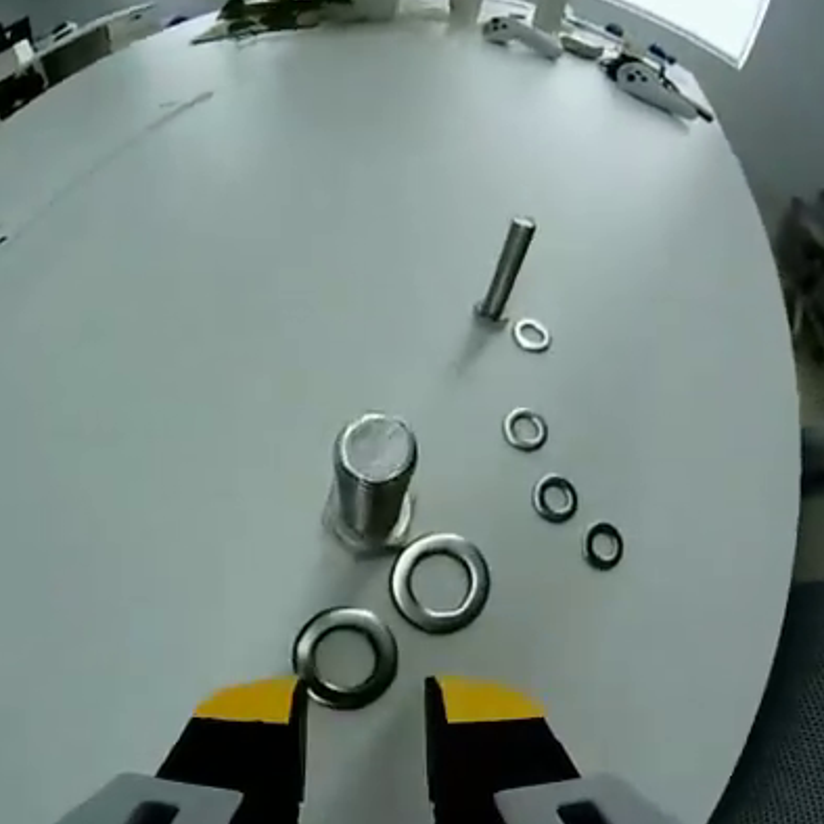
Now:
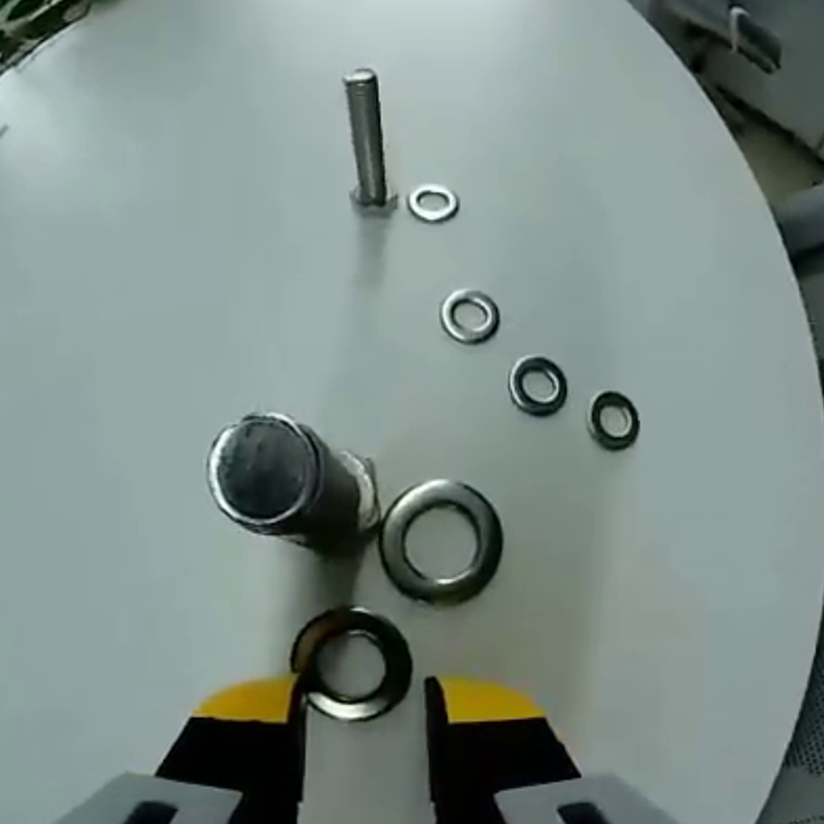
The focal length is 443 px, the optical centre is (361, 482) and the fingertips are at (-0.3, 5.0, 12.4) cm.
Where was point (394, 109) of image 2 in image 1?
[533, 250]
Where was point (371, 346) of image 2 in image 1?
[444, 420]
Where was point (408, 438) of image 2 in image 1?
[444, 499]
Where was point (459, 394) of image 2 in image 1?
[493, 482]
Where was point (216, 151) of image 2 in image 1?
[384, 218]
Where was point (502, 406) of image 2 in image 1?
[523, 503]
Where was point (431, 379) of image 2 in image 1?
[477, 464]
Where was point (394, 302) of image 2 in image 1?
[472, 396]
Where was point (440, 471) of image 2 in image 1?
[458, 530]
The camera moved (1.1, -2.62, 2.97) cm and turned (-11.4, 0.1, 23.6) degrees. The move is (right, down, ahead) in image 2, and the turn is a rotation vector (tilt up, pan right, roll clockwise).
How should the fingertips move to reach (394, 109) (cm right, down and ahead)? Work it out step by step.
Match in image 1: (533, 250)
Lens distortion: too large to triangulate
Depth by eye ≈ 15.0 cm
Right of the camera ≈ 1.5 cm
Down from the camera ≈ -17.2 cm
From the fingertips = (right, down, depth) - fingertips = (1.5, -17.2, 15.0) - (-0.3, 5.0, 12.4) = (1.8, -22.2, 2.6) cm
If I closed now, would that point be between the fingertips? no
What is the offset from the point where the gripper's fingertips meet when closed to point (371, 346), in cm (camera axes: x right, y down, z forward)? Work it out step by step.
Match in image 1: (444, 420)
Lens distortion: small
With the camera's turn undone = (444, 420) rotated by (11.4, -0.1, -23.6) degrees = (396, 299)
Parallax in y = 299 - 346 = -47 px
Pixels from centre = 299 - 482 = -183 px
Depth = (focal length · move down - pixels from centre · move ahead) / parallax = (443 · (-2.62) - (-183) · 2.97) / (-47) = (-1160.66 - (-543.51)) / (-47) = -617.15 / (-47) = 13.1 cm
Right of the camera ≈ 0.3 cm
Down from the camera ≈ -4.2 cm
From the fingertips = (right, down, depth) - fingertips = (0.3, -4.2, 13.1) - (-0.3, 5.0, 12.4) = (0.6, -9.2, 0.7) cm
If I closed now, would that point be between the fingertips? no
